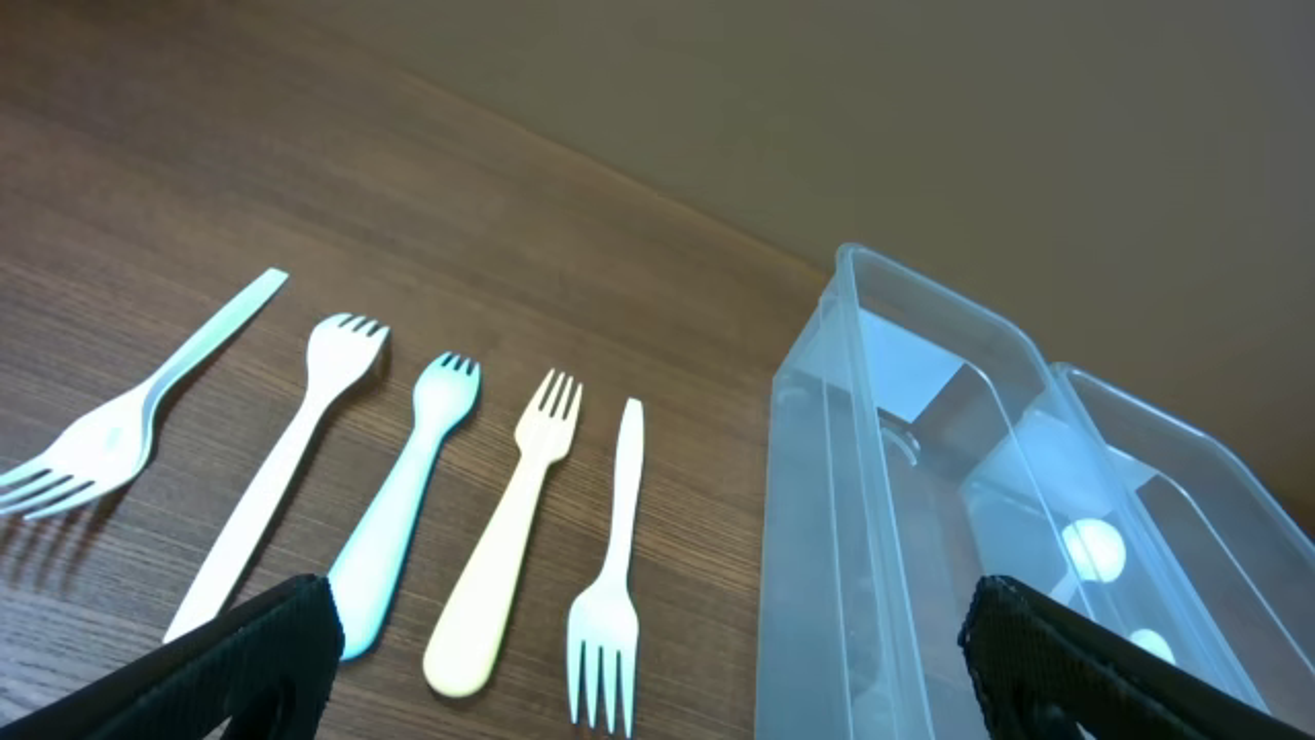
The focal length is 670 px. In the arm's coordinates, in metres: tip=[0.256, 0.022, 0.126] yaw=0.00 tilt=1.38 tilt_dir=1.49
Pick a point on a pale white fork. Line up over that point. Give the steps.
Pale white fork: pixel (93, 461)
Going straight down, the gripper lands: below the picture
Gap right in the picture: about -0.139 m
Gap up in the picture: about 0.095 m
Picture right, in the arm's axes = (cos(yaw), sin(yaw)) = (cos(0.00), sin(0.00)) = (1.000, 0.000)
Picture up, in the arm's axes = (-sin(yaw), cos(yaw)) = (0.000, 1.000)
Move = gap right * picture right + gap up * picture up = -0.139 * (1.000, 0.000) + 0.095 * (0.000, 1.000) = (-0.139, 0.095) m
Goal = tip + move = (0.256, 0.022) + (-0.139, 0.095) = (0.117, 0.117) m
Length of the move = sqrt((-0.139)^2 + 0.095^2) = 0.168 m
Already lined up (within 0.02 m)? 0.168 >= 0.02, so no
